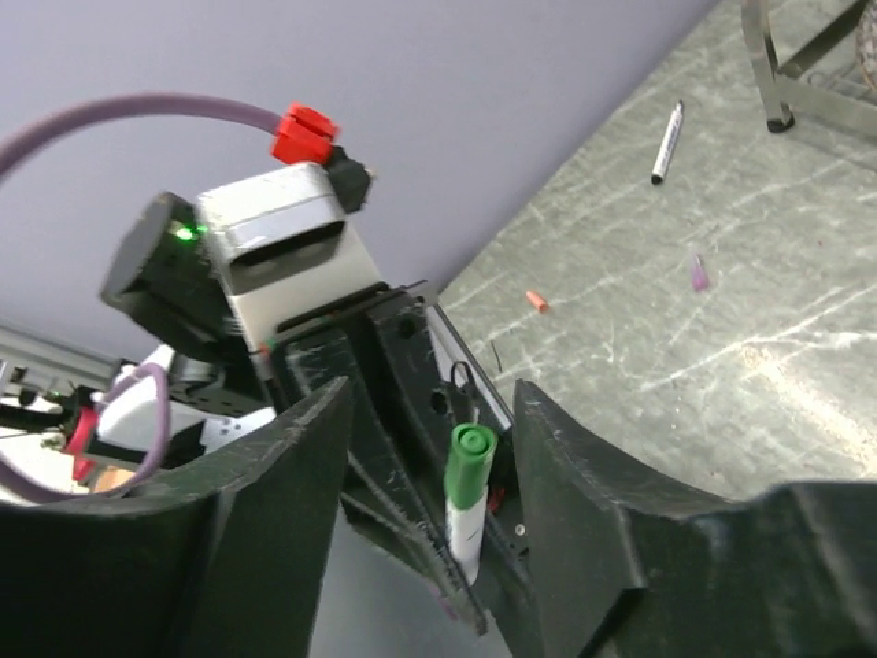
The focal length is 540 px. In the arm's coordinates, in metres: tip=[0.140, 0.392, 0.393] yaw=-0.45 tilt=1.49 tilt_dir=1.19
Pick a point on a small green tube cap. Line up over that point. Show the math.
Small green tube cap: at (473, 442)
Spot straight below the gripper: (763, 573)
Gap right in the picture ≈ 0.007 m, after correcting for the viewing angle (in raw pixels, the point is left of the landing spot)
Gap up in the picture ≈ -0.013 m, after correcting for the viewing angle (in raw pixels, the point is above the landing spot)
Picture right, in the arm's axes = (cos(yaw), sin(yaw)) = (cos(-0.45), sin(-0.45)) = (0.900, -0.435)
Picture up, in the arm's axes = (-sin(yaw), cos(yaw)) = (0.435, 0.900)
Move = gap right · picture right + gap up · picture up = 0.007 · (0.900, -0.435) + (-0.013) · (0.435, 0.900) = (0.001, -0.015) m
Target = tip + move = (0.140, 0.392) + (0.001, -0.015) = (0.141, 0.377) m
Length of the move = √(0.001² + (-0.015)²) = 0.015 m
Already lined up (within 0.02 m)? 0.015 < 0.02, so yes
